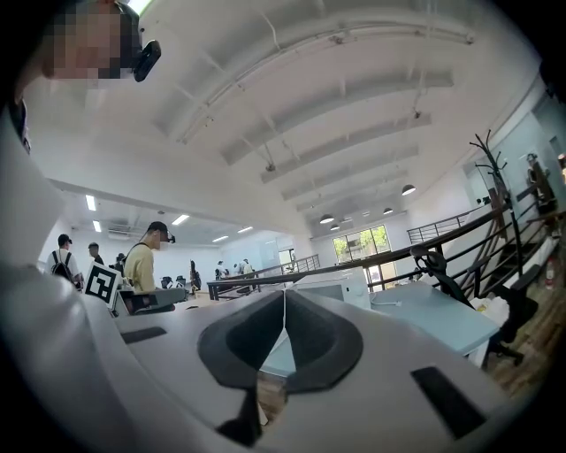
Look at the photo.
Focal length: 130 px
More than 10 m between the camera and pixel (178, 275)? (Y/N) N
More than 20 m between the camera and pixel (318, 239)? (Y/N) N
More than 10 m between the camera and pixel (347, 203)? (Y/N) N
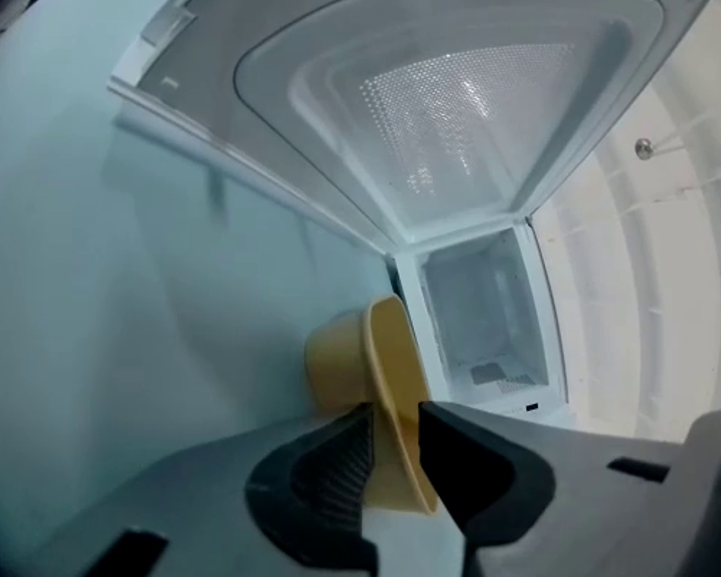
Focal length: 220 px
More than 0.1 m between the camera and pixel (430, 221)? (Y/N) Y
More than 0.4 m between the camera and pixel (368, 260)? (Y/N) N
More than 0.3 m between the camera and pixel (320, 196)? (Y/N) N
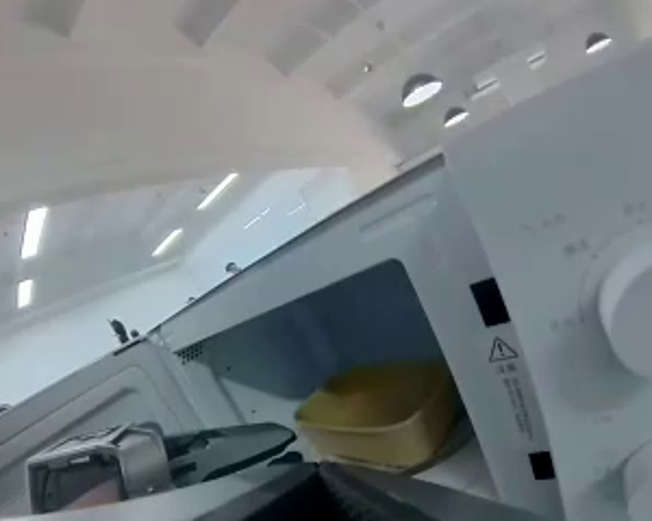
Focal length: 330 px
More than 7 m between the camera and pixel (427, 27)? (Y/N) N
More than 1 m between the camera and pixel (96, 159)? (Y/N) Y
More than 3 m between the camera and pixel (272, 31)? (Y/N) Y
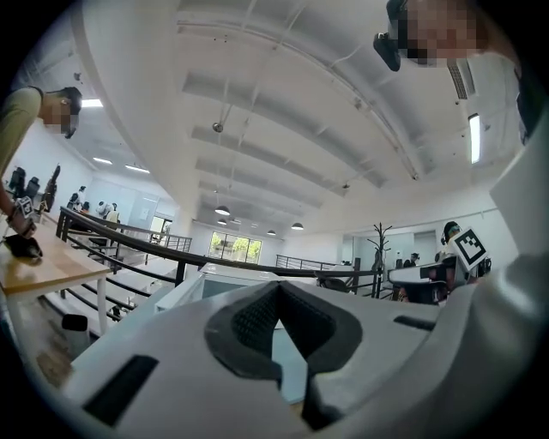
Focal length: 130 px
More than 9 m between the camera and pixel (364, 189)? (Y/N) N
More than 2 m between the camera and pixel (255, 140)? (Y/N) Y
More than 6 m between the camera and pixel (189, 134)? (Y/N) N
